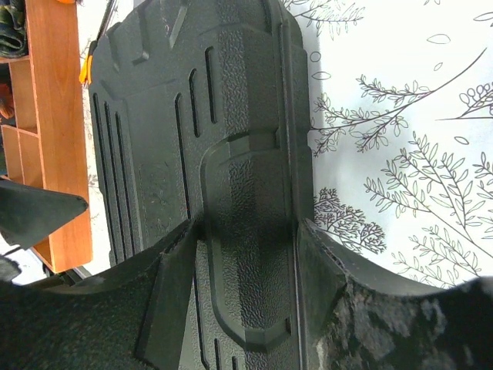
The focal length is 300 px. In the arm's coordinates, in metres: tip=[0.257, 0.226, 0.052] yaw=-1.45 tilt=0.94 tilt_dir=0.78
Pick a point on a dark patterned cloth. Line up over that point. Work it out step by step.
Dark patterned cloth: pixel (16, 17)
Spot straight below the gripper: (247, 226)
Gap right in the image ≈ -0.297 m
Gap up in the image ≈ 0.162 m
Image right, in the arm's axes = (cos(yaw), sin(yaw)) = (cos(-1.45), sin(-1.45)) = (0.121, -0.993)
Image up, in the arm's axes = (-sin(yaw), cos(yaw)) = (0.993, 0.121)
Move = gap right · image right + gap up · image up = -0.297 · (0.121, -0.993) + 0.162 · (0.993, 0.121) = (0.125, 0.315) m
Goal = tip + move = (0.257, 0.226) + (0.125, 0.315) = (0.382, 0.541) m
Distance to move = √(0.125² + 0.315²) = 0.339 m
Lined up to begin with (within 0.02 m)? 0.339 ≥ 0.02, so no
